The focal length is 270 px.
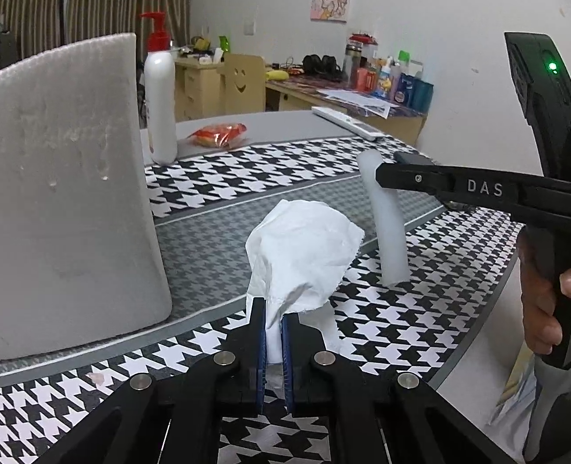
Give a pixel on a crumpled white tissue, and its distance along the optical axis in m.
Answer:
(301, 254), 0.116 m

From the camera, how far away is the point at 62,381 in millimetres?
104

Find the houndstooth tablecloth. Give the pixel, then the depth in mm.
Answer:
(402, 324), 178 mm

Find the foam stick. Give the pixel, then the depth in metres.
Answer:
(389, 232), 0.186 metres

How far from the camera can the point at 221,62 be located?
59.99 inches

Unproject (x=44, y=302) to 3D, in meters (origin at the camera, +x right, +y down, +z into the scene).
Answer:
(-0.123, 0.036, 0.094)

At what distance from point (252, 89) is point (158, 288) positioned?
1.09 meters

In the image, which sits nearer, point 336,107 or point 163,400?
point 163,400

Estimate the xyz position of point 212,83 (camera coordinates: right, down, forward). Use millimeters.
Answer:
(-464, -963, 1522)

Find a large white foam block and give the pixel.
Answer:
(37, 192)

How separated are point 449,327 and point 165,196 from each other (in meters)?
0.29

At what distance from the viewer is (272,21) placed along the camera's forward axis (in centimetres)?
152.9

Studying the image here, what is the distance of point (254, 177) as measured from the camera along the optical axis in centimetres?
31.1

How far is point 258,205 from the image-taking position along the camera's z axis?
0.878ft

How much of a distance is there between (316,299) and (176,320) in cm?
10.0

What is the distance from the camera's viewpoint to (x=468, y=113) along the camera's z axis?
0.85 m

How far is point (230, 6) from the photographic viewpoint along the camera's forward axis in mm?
1831

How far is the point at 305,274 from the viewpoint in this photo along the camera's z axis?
109mm

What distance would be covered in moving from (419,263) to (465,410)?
14.2cm

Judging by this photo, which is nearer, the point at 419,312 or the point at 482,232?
the point at 419,312

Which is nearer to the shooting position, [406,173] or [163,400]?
[163,400]
